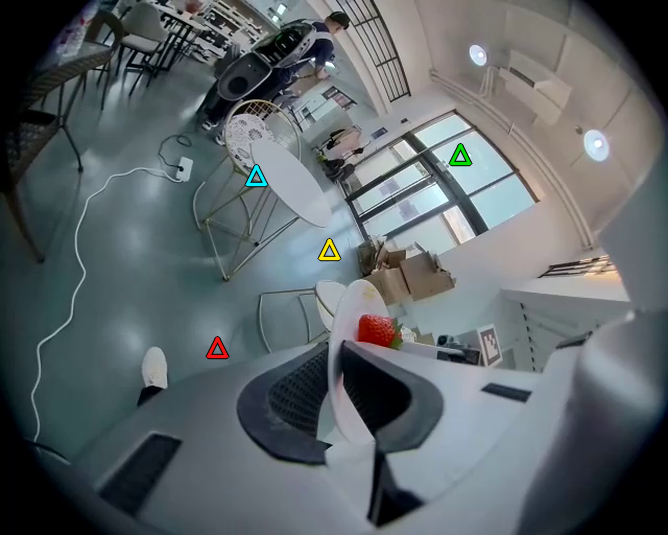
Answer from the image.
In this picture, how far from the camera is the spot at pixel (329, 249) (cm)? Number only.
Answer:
229
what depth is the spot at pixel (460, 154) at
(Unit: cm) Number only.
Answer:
297
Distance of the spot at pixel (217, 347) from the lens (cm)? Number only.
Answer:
63
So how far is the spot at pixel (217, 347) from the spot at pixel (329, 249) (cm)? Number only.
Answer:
184
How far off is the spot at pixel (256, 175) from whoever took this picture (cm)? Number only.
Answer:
73
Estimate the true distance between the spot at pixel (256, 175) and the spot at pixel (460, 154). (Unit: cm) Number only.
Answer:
498
